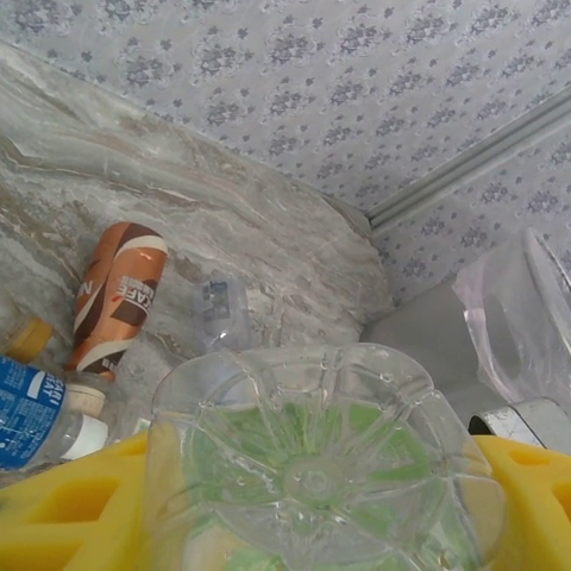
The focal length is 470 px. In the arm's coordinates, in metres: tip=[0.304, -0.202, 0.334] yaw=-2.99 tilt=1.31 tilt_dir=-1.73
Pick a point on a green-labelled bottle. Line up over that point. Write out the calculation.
Green-labelled bottle: pixel (315, 452)
Spot straight below the gripper: (333, 461)
Error right in the picture ≈ -0.016 m
Error up in the picture ≈ -0.006 m
Picture right, in the arm's axes = (cos(yaw), sin(yaw)) = (cos(-2.99), sin(-2.99)) = (-0.989, -0.151)
Picture up, in the arm's axes = (-sin(yaw), cos(yaw)) = (0.151, -0.989)
Move = error right × picture right + error up × picture up = -0.016 × (-0.989, -0.151) + (-0.006) × (0.151, -0.989) = (0.015, 0.008) m
Goal = tip + move = (0.304, -0.202) + (0.015, 0.008) = (0.319, -0.194) m
Length of the move = √(0.015² + 0.008²) = 0.017 m
Lined up to begin with (within 0.02 m)? 0.017 < 0.02, so yes
